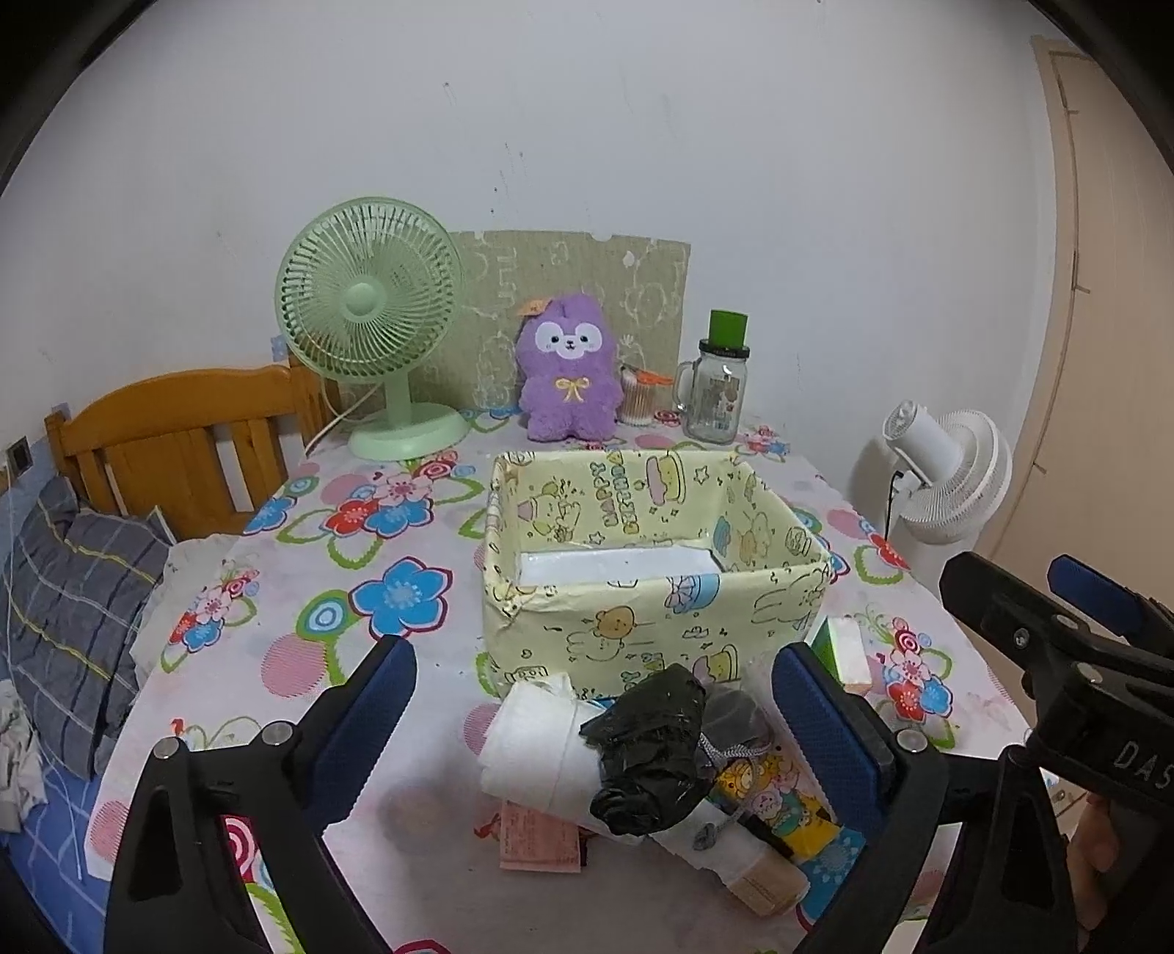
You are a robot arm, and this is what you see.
Which of these is closer to the viewer: the green desk fan or the yellow cartoon-print box? Answer: Checking the green desk fan against the yellow cartoon-print box, the one with less depth is the yellow cartoon-print box.
i wonder if the purple plush toy is wider than 90 mm
Reply YES or NO. Answer: YES
